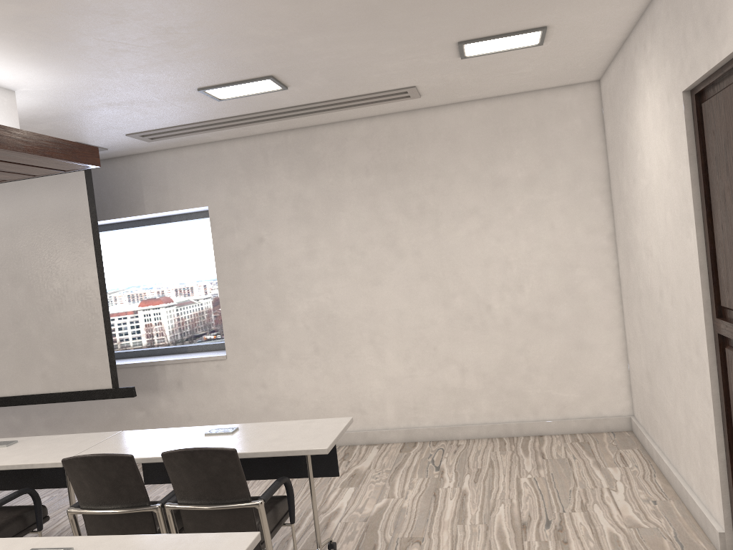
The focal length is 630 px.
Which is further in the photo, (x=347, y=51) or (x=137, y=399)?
(x=137, y=399)

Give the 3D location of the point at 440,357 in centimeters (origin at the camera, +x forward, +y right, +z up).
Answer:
(563, 66, -73)

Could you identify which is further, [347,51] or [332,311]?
[332,311]

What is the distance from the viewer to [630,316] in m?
5.03

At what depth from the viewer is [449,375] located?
222 inches

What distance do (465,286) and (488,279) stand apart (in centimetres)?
21

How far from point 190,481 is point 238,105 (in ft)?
9.34

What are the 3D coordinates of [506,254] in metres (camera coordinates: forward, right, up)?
(5.47, 1.21, 0.18)

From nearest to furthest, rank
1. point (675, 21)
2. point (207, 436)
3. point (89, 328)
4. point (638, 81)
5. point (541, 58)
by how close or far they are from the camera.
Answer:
point (675, 21)
point (207, 436)
point (638, 81)
point (541, 58)
point (89, 328)

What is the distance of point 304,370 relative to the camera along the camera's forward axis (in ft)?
19.3

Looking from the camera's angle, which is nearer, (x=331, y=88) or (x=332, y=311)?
(x=331, y=88)

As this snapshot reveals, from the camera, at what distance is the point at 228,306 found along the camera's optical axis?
6.01m

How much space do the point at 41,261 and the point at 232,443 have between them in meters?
3.27

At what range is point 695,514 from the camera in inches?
142

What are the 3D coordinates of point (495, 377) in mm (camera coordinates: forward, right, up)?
(5546, 1129, -895)

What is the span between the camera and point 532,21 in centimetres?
362

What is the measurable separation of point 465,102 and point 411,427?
9.52 feet

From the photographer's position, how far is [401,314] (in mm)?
5680

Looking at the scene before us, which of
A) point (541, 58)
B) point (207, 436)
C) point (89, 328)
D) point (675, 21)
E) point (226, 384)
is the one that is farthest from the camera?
point (226, 384)

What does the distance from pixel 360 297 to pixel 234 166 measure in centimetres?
170

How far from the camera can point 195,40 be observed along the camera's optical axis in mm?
3308

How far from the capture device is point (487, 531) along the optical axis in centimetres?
378

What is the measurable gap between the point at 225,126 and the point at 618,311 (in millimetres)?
3651
